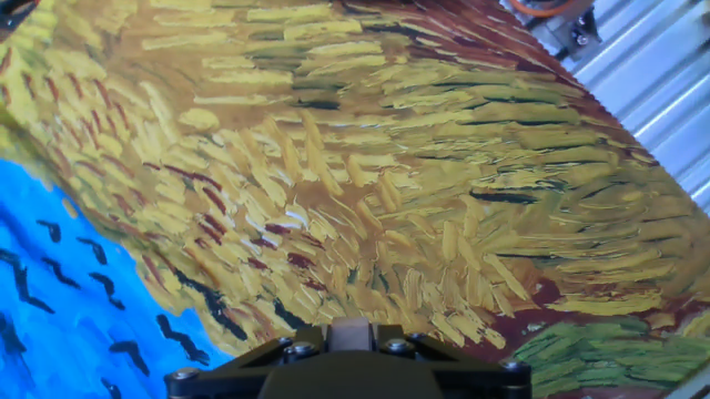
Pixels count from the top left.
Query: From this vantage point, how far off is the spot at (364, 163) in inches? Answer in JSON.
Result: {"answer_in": 19.0}
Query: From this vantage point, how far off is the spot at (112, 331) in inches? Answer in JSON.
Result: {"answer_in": 19.7}
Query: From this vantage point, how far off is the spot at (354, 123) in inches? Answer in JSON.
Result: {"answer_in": 19.0}
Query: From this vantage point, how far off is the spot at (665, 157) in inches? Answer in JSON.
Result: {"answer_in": 18.7}
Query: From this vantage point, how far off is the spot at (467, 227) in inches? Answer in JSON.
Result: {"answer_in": 19.0}
